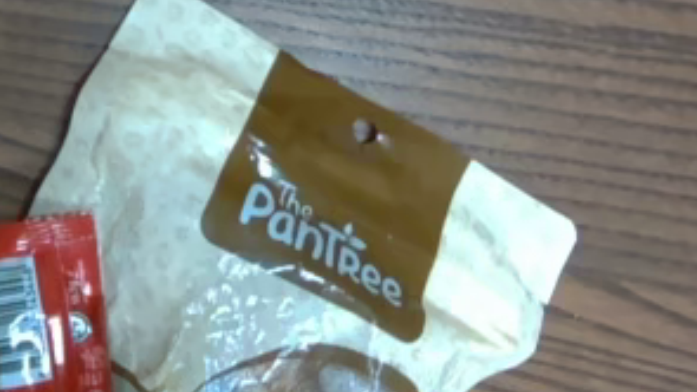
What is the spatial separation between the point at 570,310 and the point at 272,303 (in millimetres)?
108

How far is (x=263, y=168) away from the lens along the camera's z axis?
208 millimetres

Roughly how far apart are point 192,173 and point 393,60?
76 mm

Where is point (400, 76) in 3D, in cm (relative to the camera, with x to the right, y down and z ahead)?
(1.5, -3.7, 24.1)

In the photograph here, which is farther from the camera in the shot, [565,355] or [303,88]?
[565,355]

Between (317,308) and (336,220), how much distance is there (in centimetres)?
2.5

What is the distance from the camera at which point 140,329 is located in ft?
0.650

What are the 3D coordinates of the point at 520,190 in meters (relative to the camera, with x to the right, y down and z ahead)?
(0.053, -0.002, 0.256)

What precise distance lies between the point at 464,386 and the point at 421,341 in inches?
1.21

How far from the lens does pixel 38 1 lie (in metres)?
0.205

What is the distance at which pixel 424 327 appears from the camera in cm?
22.2

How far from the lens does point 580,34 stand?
0.259 metres

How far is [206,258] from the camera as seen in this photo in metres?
0.198

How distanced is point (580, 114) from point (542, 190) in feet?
0.089

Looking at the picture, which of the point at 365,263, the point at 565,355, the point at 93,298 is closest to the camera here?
the point at 93,298

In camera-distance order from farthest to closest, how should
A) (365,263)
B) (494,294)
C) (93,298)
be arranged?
(494,294) → (365,263) → (93,298)

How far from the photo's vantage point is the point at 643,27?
266mm

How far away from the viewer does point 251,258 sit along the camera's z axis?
0.660 feet

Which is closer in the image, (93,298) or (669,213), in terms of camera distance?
(93,298)

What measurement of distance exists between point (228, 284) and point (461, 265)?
0.241ft

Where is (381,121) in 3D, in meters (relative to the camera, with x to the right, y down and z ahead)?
(0.009, -0.022, 0.236)

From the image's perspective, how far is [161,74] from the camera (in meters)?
0.206
